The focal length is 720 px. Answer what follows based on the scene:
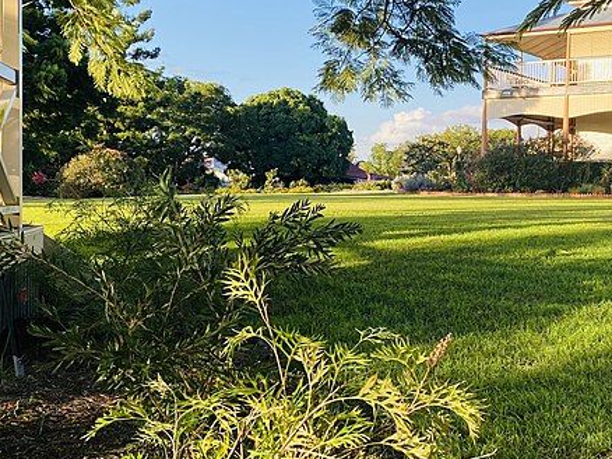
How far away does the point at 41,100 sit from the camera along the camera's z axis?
26.9 metres

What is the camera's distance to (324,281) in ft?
18.2

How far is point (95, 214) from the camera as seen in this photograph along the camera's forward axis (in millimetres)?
4582

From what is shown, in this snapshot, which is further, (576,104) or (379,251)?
(576,104)

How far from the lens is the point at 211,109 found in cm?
3460

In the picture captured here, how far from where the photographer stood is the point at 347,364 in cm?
170

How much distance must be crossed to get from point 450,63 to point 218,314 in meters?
2.98

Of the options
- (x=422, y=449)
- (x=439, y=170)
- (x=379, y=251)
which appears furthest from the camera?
(x=439, y=170)

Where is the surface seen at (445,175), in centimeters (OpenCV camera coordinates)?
(458, -176, 2348)

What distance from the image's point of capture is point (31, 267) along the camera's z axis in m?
3.41

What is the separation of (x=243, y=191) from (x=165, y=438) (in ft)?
71.8

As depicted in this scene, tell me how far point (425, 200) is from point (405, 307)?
1208 centimetres

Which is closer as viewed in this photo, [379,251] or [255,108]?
[379,251]

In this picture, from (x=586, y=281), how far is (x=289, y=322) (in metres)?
2.23

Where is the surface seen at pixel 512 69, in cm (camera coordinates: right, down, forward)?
(142, -110, 489)

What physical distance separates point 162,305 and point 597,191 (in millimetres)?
18929

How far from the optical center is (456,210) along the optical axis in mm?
11904

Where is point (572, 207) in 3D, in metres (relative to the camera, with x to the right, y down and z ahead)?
(4.73, -0.38, 12.52)

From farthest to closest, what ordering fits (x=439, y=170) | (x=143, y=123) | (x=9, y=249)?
(x=143, y=123) → (x=439, y=170) → (x=9, y=249)

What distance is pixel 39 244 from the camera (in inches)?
200

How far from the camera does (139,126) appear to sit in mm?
31647

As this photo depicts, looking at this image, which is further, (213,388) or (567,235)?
(567,235)

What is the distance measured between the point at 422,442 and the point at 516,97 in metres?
25.7
